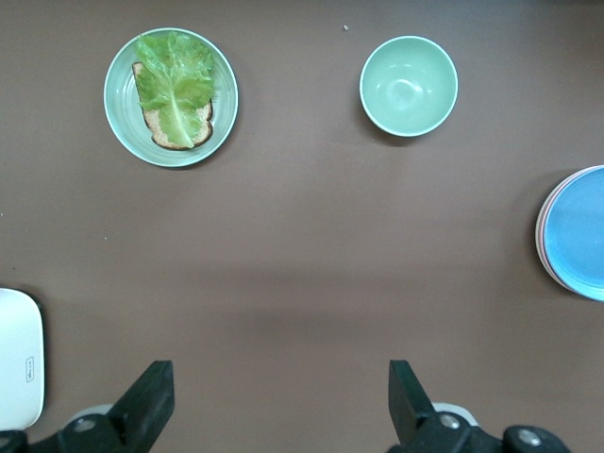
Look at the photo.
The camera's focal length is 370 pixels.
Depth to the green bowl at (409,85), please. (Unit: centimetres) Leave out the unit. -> 53.4
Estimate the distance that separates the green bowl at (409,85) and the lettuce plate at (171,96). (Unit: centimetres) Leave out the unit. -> 34.6
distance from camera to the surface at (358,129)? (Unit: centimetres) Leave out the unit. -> 55.5
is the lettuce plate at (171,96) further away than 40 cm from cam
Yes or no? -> yes
